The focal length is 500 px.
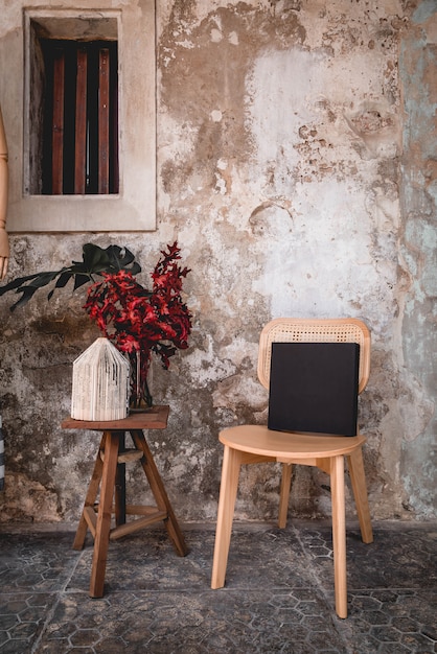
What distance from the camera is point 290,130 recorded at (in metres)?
2.63

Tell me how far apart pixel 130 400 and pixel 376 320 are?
1.34m

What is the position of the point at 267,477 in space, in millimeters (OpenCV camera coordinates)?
(252, 783, 2586)

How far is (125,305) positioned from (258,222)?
989mm

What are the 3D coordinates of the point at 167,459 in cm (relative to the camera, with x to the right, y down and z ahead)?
(-26, 68, 258)

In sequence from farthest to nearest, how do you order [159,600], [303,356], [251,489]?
[251,489], [303,356], [159,600]

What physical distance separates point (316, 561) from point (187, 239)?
1638 mm

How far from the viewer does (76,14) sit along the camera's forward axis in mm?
2652

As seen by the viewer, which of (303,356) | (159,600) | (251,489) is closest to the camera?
(159,600)

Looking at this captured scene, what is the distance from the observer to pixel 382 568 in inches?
79.9

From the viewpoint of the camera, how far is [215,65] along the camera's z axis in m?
2.63

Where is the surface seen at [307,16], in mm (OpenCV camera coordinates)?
(473, -1645, 2641)

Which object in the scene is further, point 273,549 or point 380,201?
point 380,201

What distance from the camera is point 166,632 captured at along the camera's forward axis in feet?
5.18

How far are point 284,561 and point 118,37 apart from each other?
2.69 metres

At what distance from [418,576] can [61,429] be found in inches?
70.0

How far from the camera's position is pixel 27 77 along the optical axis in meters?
2.63

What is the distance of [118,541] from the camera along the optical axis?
2.29 m

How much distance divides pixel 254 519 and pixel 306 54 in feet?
8.01

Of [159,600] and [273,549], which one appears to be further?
[273,549]

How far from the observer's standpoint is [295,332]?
2363 mm

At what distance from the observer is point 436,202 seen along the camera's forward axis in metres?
2.62

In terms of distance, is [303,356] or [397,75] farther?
[397,75]
